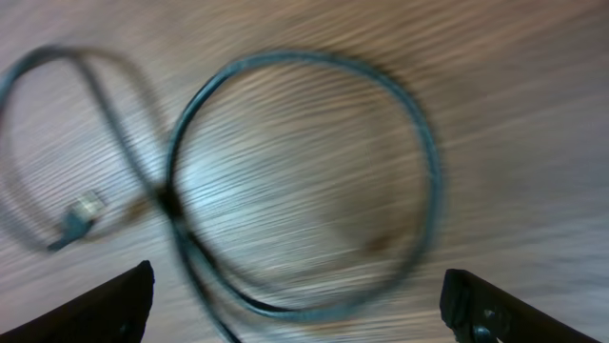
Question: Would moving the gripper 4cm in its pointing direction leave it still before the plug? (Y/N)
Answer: Y.

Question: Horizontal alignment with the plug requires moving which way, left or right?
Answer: Left for the plug.

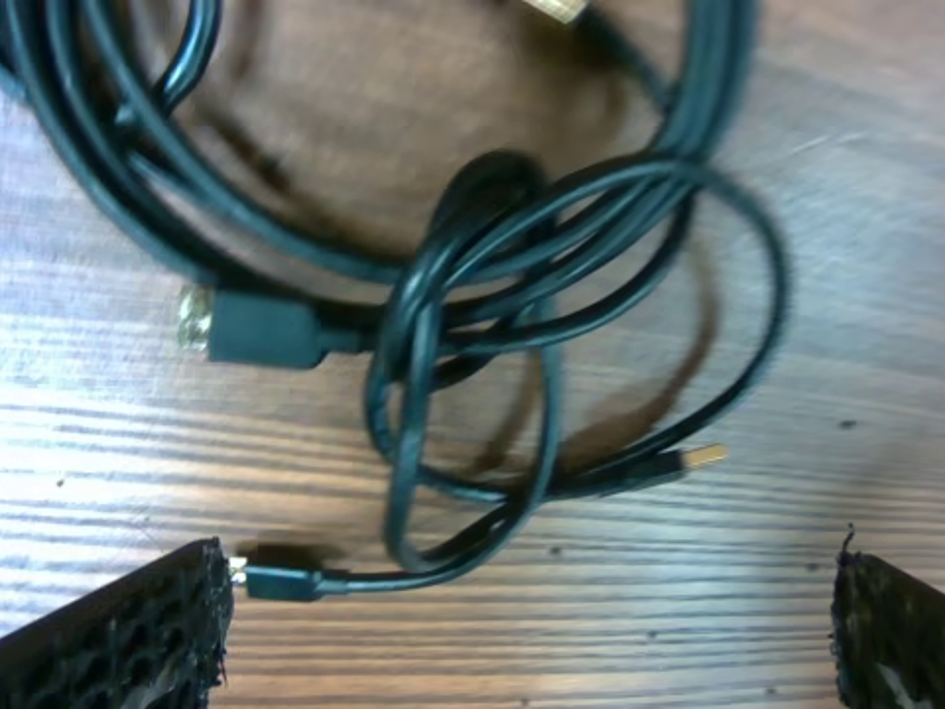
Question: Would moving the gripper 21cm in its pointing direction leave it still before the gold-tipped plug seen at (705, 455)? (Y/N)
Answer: N.

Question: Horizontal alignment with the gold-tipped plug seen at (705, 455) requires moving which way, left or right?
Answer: Right for the gold-tipped plug seen at (705, 455).

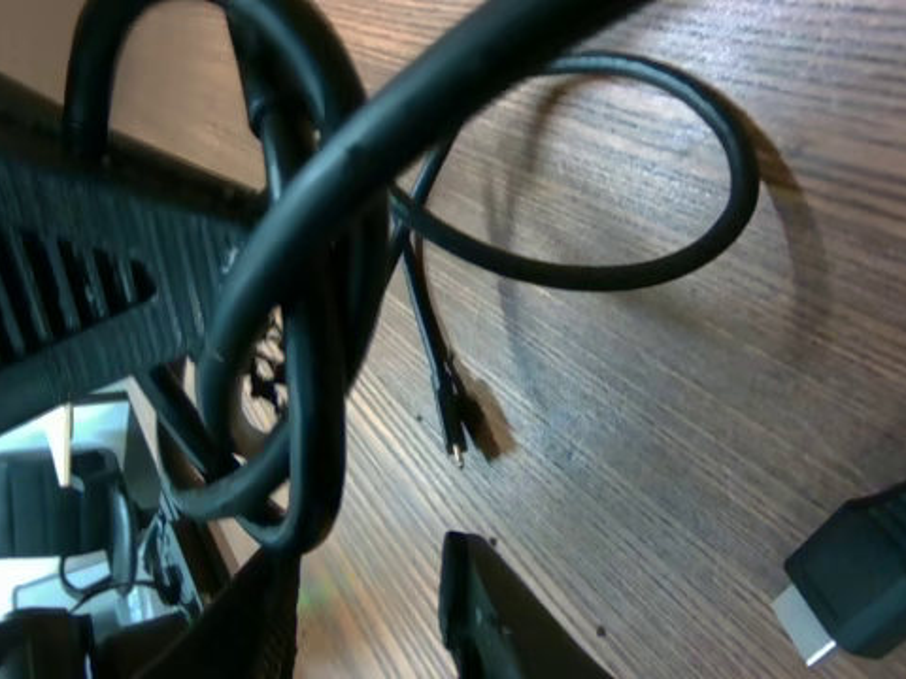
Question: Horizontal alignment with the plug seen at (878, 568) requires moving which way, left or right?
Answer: Right for the plug seen at (878, 568).

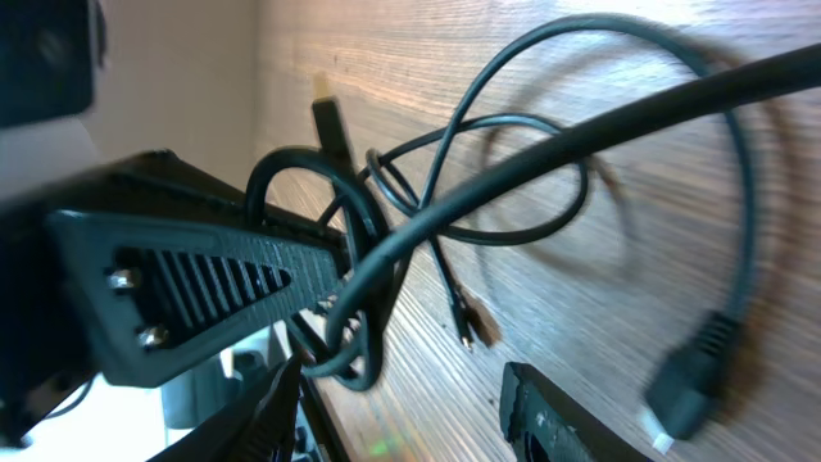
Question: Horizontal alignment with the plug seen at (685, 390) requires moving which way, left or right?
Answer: Right for the plug seen at (685, 390).

